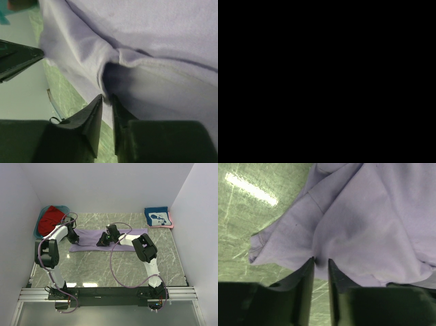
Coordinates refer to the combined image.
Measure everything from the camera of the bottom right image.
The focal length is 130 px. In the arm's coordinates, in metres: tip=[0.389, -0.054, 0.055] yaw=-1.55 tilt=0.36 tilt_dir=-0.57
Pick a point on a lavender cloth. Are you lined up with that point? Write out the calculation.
Lavender cloth: at (361, 231)
Spot straight below the gripper: (318, 252)
Gap right in the image ≈ 0.053 m
Gap up in the image ≈ 0.022 m
Image right, in the arm's axes = (cos(yaw), sin(yaw)) = (cos(-1.55), sin(-1.55)) = (0.021, -1.000)
Image up, in the arm's axes = (-sin(yaw), cos(yaw)) = (1.000, 0.021)
Move = gap right × image right + gap up × image up = 0.053 × (0.021, -1.000) + 0.022 × (1.000, 0.021) = (0.023, -0.053) m
New position = tip + move = (0.389, -0.054) + (0.023, -0.053) = (0.412, -0.107) m
Distance to move = √(0.023² + (-0.053)²) = 0.058 m
Lined up (within 0.02 m)? 0.058 ≥ 0.02, so no
